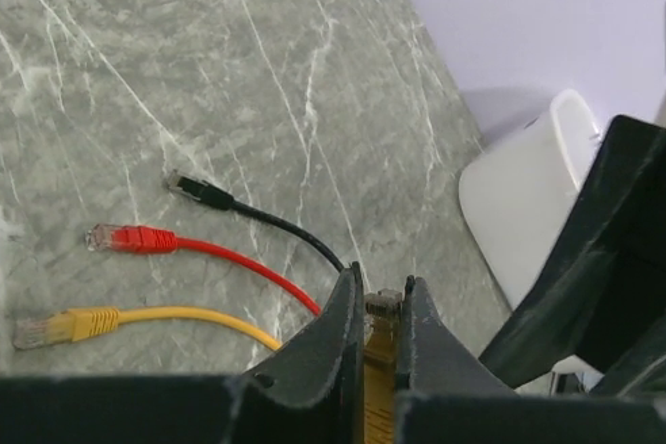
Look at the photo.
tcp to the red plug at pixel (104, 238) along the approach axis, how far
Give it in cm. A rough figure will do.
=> 8 centimeters
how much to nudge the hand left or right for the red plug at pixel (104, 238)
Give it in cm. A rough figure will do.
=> 15 centimeters left
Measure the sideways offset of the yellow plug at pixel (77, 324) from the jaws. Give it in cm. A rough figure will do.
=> 15 centimeters left
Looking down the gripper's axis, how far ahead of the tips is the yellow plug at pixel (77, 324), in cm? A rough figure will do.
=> 3 centimeters
